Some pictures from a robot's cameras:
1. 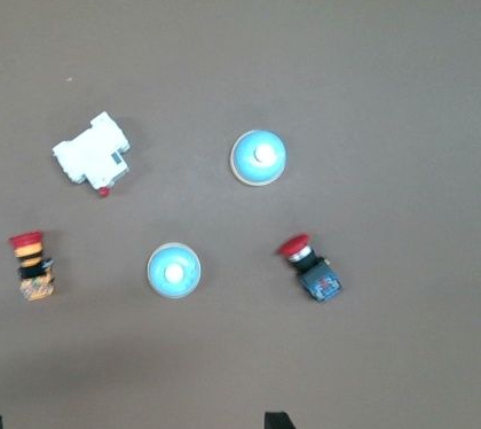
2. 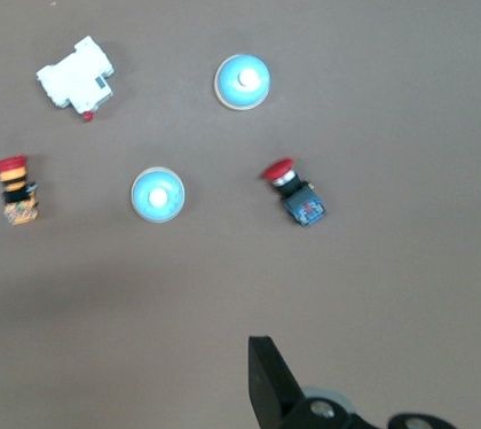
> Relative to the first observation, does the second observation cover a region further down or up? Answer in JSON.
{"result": "down"}
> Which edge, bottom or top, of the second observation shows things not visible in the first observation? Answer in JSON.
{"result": "bottom"}
